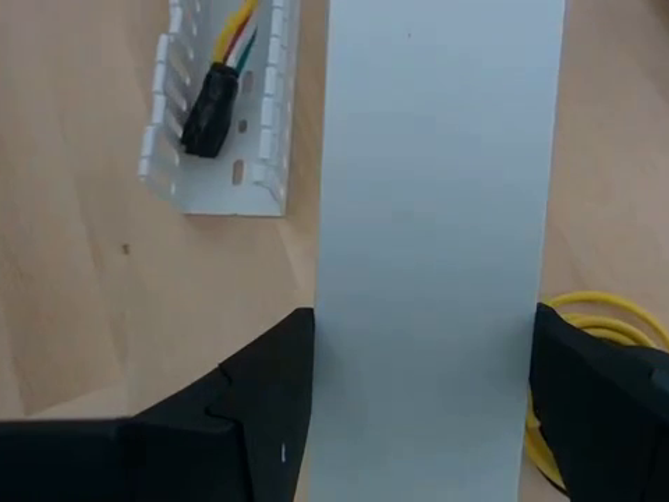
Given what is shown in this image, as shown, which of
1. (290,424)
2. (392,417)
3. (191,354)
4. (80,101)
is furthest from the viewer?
(80,101)

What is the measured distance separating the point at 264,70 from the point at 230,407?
22.0cm

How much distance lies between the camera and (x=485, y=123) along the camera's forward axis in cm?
10.0

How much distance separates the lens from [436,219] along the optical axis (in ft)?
0.331

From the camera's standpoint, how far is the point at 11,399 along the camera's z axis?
213mm

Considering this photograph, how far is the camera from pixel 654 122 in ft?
0.762

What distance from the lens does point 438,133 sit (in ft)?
0.333

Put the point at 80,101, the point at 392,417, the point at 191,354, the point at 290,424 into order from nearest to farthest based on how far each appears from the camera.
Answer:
1. the point at 290,424
2. the point at 392,417
3. the point at 191,354
4. the point at 80,101

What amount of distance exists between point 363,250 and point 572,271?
15.8cm

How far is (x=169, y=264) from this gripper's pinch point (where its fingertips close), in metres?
0.153

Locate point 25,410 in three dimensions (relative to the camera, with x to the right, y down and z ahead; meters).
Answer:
(-0.136, 0.071, 0.212)

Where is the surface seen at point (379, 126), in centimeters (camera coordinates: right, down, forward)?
(1.0, -2.8, 10.3)

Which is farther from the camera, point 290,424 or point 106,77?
point 106,77

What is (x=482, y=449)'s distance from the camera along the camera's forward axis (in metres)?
0.101

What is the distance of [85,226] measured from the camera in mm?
232

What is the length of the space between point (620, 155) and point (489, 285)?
18.3cm

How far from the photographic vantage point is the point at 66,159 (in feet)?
0.789

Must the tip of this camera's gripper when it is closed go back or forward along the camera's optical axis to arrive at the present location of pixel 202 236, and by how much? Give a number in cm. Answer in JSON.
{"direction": "forward", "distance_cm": 12.0}

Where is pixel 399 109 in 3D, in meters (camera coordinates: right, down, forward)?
(0.015, -0.032, 0.103)

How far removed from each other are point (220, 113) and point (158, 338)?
111 mm

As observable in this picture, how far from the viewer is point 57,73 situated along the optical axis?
9.97 inches

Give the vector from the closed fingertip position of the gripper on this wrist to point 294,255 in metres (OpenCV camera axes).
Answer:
(-0.039, -0.016, 0.115)

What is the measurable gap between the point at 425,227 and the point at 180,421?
6.3 centimetres

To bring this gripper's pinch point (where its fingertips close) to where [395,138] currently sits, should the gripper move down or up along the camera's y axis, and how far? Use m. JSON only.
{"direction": "up", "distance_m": 0.044}

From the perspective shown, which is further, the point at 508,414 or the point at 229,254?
the point at 229,254

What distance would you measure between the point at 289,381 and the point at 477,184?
5.8cm
